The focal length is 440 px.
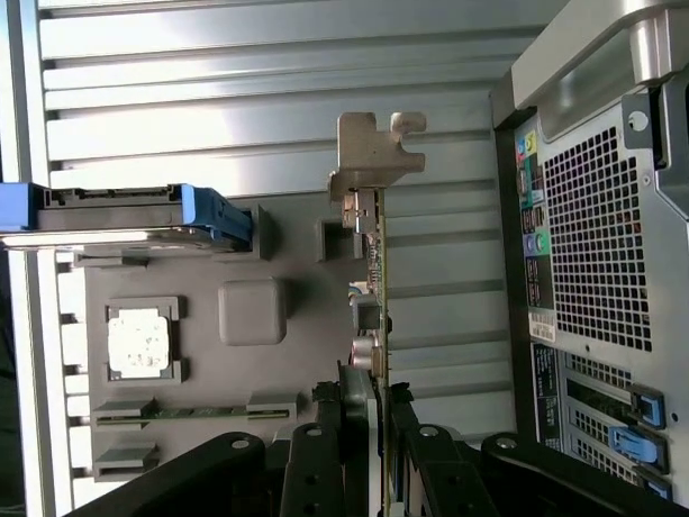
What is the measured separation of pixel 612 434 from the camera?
22.5cm

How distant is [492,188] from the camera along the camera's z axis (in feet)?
1.13

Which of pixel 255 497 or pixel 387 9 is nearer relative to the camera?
pixel 255 497

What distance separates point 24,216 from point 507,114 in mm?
291

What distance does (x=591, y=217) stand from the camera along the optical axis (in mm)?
244

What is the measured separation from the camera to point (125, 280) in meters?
0.33

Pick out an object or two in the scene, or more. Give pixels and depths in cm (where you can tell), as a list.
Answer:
- computer case [598,238]: 24.1 cm
- grey holder tray [295,373]: 33.6 cm
- gpu [377,283]

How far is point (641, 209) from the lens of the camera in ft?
0.67

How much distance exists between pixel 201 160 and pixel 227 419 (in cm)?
19.7

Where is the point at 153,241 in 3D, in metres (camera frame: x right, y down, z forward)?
(-0.089, -0.008, 0.203)

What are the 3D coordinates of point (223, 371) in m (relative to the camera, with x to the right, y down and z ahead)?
(-0.092, 0.086, 0.333)

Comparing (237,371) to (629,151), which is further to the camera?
(237,371)

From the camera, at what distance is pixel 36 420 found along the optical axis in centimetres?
33.6

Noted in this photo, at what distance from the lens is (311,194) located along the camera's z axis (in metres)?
0.34

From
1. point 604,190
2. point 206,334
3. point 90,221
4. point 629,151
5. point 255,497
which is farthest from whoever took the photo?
point 206,334

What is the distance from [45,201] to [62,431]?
237 mm

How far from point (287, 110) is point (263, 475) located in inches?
11.82

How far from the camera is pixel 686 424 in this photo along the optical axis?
18.7 cm
